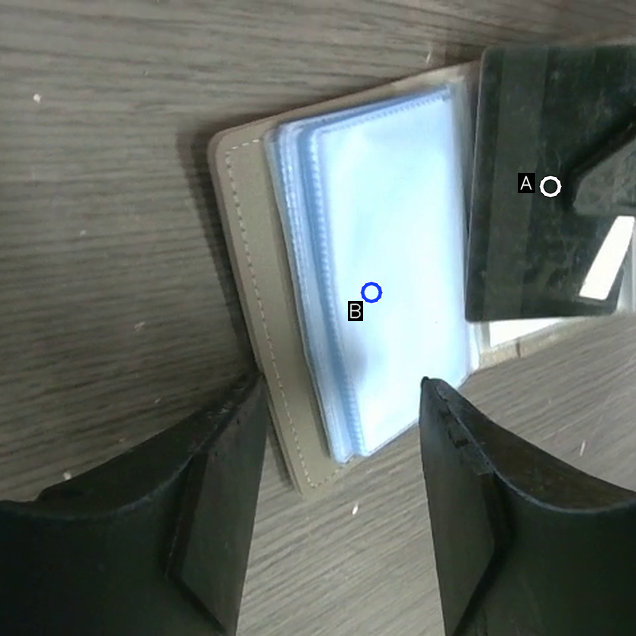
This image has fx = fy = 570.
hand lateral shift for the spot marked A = right by 64 mm
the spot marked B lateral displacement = right by 9 mm
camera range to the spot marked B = 159 mm
